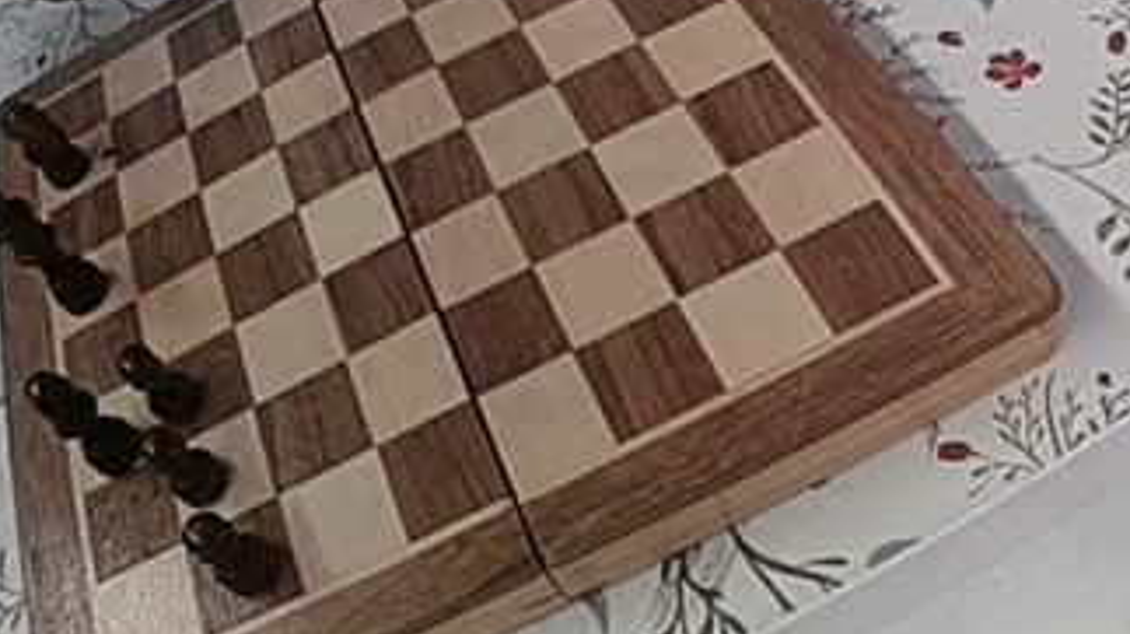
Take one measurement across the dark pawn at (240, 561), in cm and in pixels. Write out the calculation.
Real size ≈ 2.8 cm
Edges: (182, 532), (279, 581)
Apparent size = √((279 - 182)² + (581 - 532)²) = 109 px
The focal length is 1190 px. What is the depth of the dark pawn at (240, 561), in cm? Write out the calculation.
Depth = focal length × real size / apparent size = 1190 × 2.8 / 109 = 30.6 cm
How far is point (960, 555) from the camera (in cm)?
24.7
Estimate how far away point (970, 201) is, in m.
0.29
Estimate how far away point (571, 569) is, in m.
0.28
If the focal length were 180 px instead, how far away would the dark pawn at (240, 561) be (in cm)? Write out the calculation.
Depth = focal length × real size / apparent size = 180 × 2.8 / 109 = 4.6 cm
